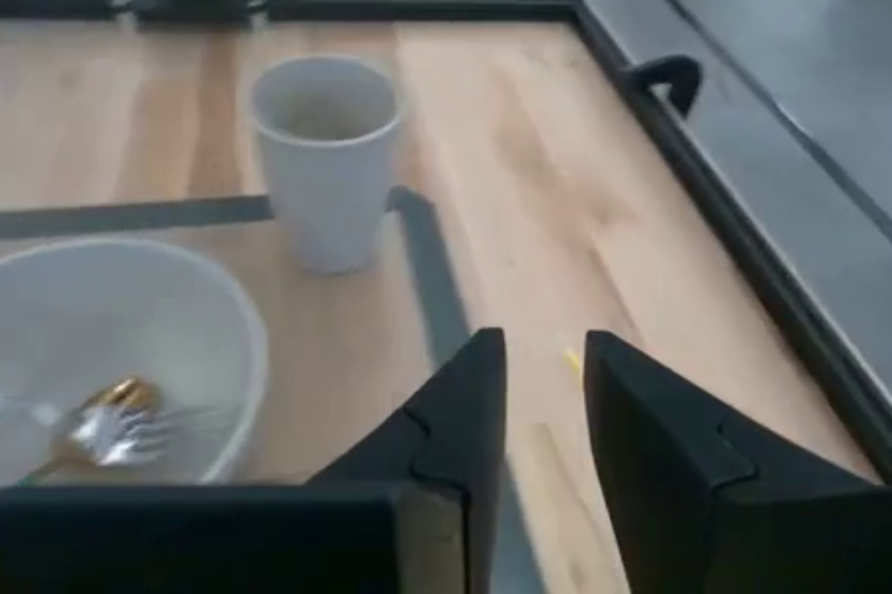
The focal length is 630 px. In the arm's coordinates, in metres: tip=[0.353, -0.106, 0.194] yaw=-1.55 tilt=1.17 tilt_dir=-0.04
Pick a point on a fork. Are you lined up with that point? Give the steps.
Fork: pixel (104, 419)
Where the gripper would land, going straight down: below the image
Error right in the image ~ -0.155 m
Error up in the image ~ 0.082 m
Image right, in the arm's axes = (cos(yaw), sin(yaw)) = (cos(-1.55), sin(-1.55)) = (0.021, -1.000)
Image up, in the arm's axes = (-sin(yaw), cos(yaw)) = (1.000, 0.021)
Move = error right * image right + error up * image up = -0.155 * (0.021, -1.000) + 0.082 * (1.000, 0.021) = (0.079, 0.157) m
Target = tip + move = (0.353, -0.106) + (0.079, 0.157) = (0.432, 0.051) m
Length of the move = sqrt(0.079**2 + 0.157**2) = 0.176 m
Lined up (within 0.02 m)? 0.176 >= 0.02, so no
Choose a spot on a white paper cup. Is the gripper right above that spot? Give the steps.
White paper cup: pixel (326, 154)
Where the gripper would land, going straight down: below the image
Error right in the image ~ -0.074 m
Error up in the image ~ 0.185 m
Image right, in the arm's axes = (cos(yaw), sin(yaw)) = (cos(-1.55), sin(-1.55)) = (0.021, -1.000)
Image up, in the arm's axes = (-sin(yaw), cos(yaw)) = (1.000, 0.021)
Move = error right * image right + error up * image up = -0.074 * (0.021, -1.000) + 0.185 * (1.000, 0.021) = (0.183, 0.078) m
Target = tip + move = (0.353, -0.106) + (0.183, 0.078) = (0.536, -0.028) m
Length of the move = sqrt(0.183**2 + 0.078**2) = 0.199 m
Lined up (within 0.02 m)? 0.199 >= 0.02, so no
